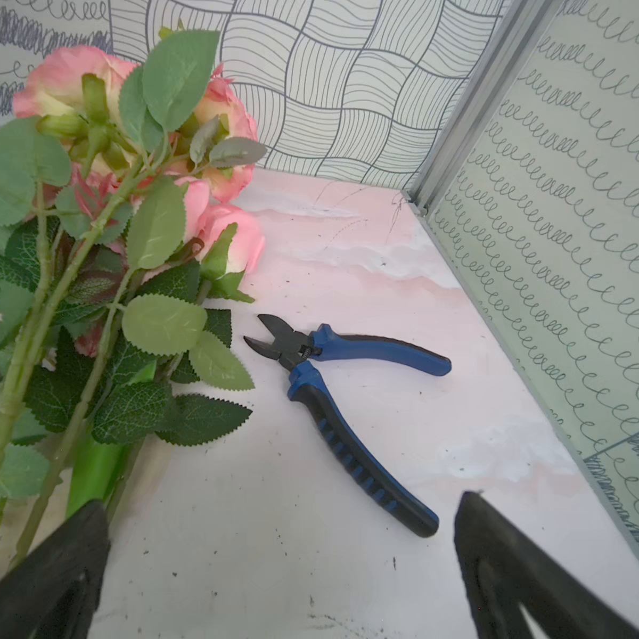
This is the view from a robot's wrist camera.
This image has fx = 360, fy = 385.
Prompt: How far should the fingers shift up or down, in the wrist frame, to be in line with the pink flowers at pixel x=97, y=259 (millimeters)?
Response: Up: 26 millimeters

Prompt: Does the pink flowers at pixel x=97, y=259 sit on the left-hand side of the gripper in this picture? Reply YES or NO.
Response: YES

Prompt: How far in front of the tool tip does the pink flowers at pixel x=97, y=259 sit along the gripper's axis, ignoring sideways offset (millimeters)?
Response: 120 millimeters

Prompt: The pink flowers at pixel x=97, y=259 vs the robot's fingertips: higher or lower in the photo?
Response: Higher

